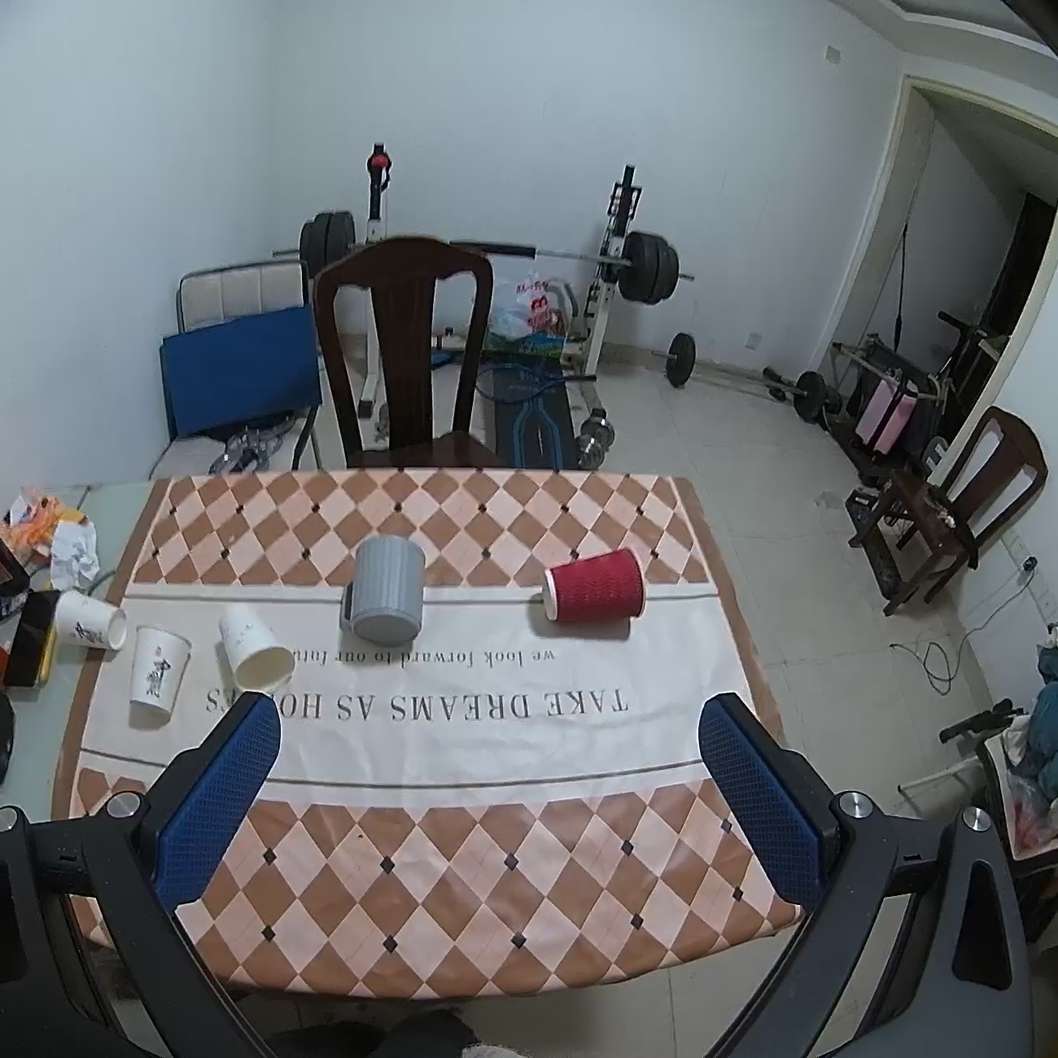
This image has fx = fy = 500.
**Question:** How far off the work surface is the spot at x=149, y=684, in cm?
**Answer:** 5.3 centimeters

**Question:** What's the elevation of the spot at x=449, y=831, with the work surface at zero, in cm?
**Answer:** 0.0 centimeters

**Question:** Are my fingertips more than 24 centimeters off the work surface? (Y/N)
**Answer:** Y

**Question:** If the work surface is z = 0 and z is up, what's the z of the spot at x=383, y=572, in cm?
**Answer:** 8.2 centimeters

